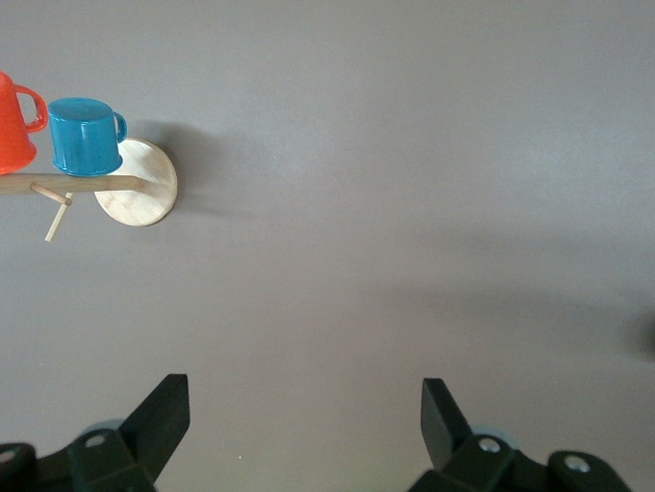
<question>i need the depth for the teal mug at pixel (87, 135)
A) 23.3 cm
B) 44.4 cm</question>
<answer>B</answer>
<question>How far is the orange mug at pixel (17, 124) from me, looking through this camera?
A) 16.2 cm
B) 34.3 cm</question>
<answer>B</answer>
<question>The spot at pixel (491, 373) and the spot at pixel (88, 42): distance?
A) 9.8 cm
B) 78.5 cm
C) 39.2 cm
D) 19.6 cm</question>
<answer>B</answer>
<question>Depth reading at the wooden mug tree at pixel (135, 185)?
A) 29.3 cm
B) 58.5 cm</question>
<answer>B</answer>
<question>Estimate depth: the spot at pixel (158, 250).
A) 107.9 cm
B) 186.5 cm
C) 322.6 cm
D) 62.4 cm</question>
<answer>D</answer>
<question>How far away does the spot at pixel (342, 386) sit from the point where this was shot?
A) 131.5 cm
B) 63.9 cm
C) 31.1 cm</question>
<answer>B</answer>
